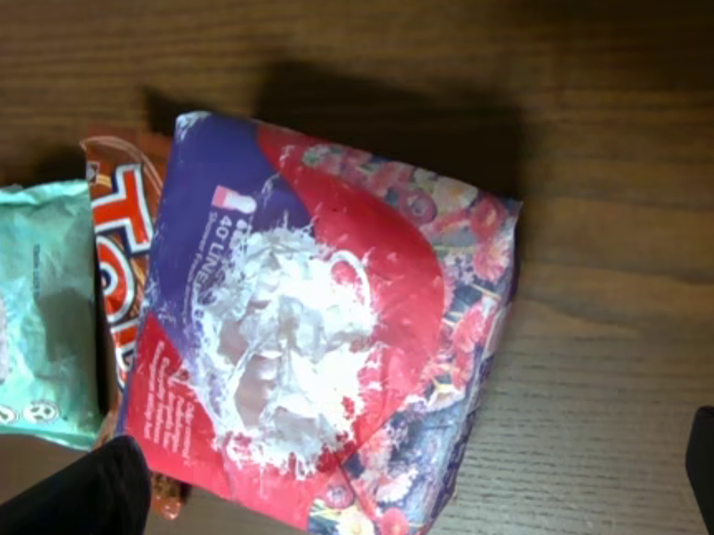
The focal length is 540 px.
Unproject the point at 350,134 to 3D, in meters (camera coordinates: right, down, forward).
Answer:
(-0.002, -0.053, 0.216)

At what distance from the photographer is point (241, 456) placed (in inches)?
7.16

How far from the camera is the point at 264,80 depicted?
22.5 cm

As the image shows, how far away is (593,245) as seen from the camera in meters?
0.192

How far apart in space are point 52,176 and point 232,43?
0.111 m

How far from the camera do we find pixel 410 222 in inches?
6.25

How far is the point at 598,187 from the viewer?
0.189 meters

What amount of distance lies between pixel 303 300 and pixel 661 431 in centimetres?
14.3

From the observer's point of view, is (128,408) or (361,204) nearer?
(361,204)

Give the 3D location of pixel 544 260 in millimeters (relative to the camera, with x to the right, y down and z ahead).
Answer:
(71, -3, 198)

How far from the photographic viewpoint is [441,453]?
0.162 m

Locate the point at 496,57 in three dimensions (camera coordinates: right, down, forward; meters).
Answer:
(0.052, -0.078, 0.195)

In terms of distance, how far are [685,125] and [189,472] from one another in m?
0.212

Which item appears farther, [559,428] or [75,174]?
[75,174]

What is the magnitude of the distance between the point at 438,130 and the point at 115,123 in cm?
14.6

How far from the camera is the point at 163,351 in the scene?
0.612 ft

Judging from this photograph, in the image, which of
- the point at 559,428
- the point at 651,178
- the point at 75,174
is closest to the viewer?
the point at 651,178

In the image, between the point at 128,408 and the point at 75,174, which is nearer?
the point at 128,408

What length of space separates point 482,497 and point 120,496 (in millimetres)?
167

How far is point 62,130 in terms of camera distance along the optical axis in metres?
0.259

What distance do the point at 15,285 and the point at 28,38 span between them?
11.6 cm

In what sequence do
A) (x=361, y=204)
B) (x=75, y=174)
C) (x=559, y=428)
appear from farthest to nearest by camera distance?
(x=75, y=174), (x=559, y=428), (x=361, y=204)

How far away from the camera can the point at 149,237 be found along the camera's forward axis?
0.672 feet
